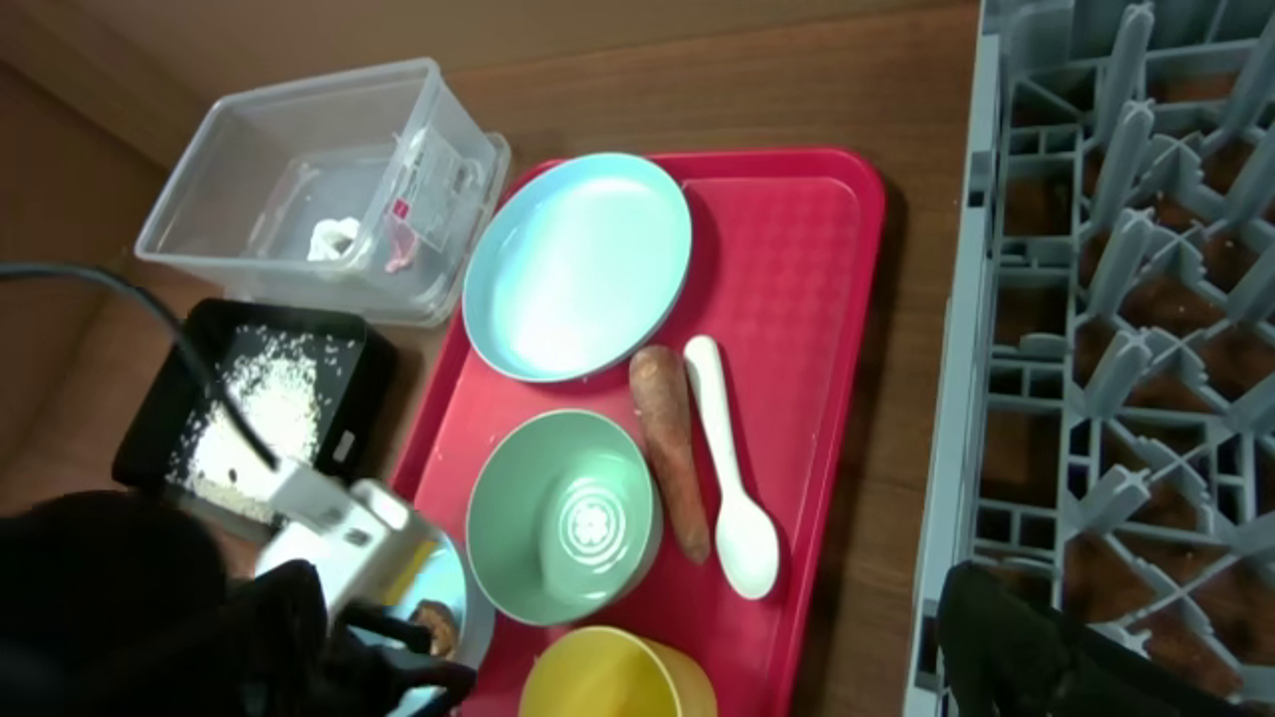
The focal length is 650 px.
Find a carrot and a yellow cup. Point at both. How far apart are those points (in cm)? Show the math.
Carrot: pixel (658, 371), depth: about 38.2 cm
Yellow cup: pixel (608, 674), depth: about 31.9 cm
Gap across the image: about 15.1 cm
Depth gap = 38.2 - 31.9 = 6.3 cm
Distance = sqrt(gap across the image^2 + depth gap^2) = sqrt(15.1^2 + 6.3^2) = 16.4 cm
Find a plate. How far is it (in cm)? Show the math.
Location: (582, 255)
Edge pixels: (486, 360), (669, 177)
Size in pixels = sqrt((669 - 486)^2 + (360 - 177)^2) = 259 px
Physical size: about 18.4 cm
Depth = focal length * physical size / size in pixels = 650 * 18.4 / 259 = 46.2 cm
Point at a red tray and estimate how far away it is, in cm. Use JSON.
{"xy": [785, 202], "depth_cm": 42.7}
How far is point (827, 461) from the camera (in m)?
0.34
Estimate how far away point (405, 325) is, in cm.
54.4
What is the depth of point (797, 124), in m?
0.45
